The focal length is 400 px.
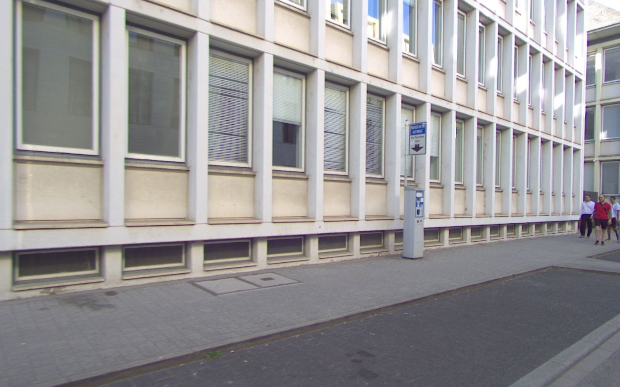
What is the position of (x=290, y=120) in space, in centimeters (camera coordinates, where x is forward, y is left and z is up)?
(813, 39, 141)

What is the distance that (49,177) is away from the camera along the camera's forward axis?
534 cm

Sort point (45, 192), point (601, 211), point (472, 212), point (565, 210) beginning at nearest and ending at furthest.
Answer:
point (45, 192)
point (472, 212)
point (601, 211)
point (565, 210)

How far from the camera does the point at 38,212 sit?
527cm

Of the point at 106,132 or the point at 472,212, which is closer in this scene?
the point at 106,132

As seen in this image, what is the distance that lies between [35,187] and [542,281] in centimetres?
864

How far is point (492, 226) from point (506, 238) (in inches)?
40.7

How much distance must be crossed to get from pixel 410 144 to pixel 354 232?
2.48 m

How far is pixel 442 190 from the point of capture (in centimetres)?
1167

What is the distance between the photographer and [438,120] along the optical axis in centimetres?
1169

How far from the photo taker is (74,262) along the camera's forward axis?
18.3 feet

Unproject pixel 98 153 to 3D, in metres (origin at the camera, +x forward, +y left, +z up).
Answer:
(5.78, 3.07, 0.55)

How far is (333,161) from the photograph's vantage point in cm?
896

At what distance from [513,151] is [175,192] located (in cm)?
1209

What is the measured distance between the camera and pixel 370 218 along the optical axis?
9.24 meters

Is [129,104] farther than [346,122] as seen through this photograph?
No

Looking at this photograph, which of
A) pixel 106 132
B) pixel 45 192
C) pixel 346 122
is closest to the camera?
pixel 45 192

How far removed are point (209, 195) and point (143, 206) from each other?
1117 millimetres

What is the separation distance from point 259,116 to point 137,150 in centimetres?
224

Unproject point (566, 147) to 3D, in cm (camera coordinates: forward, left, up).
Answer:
(1749, -1102, 189)

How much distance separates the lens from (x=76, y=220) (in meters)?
5.46

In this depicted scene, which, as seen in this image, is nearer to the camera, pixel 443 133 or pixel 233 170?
pixel 233 170

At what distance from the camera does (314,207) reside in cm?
823
